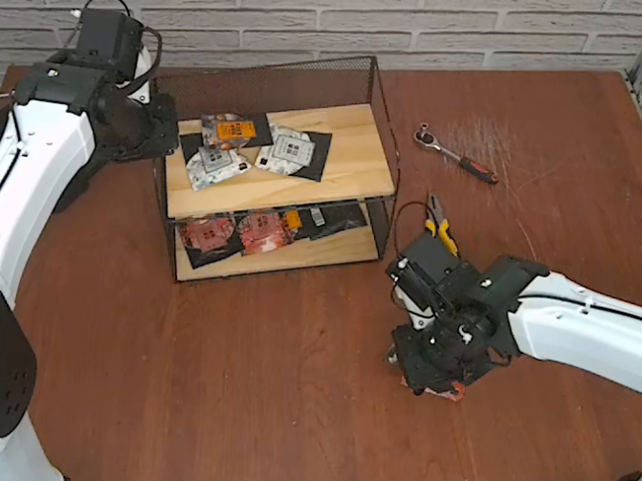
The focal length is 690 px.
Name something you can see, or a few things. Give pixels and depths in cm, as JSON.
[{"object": "red tea bag lower shelf", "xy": [201, 233], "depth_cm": 99.4}, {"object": "black tea bag lower shelf", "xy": [317, 220], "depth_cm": 100.9}, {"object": "red handled ratchet wrench", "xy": [425, 134], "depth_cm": 112.0}]
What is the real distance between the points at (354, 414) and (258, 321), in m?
0.172
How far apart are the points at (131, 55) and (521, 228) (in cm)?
64.9
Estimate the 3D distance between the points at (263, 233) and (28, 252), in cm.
49.3
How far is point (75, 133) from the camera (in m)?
0.573
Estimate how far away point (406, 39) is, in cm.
122.3
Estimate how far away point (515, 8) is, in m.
1.170
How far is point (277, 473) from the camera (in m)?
0.815
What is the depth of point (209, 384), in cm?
88.3
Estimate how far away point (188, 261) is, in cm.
97.2
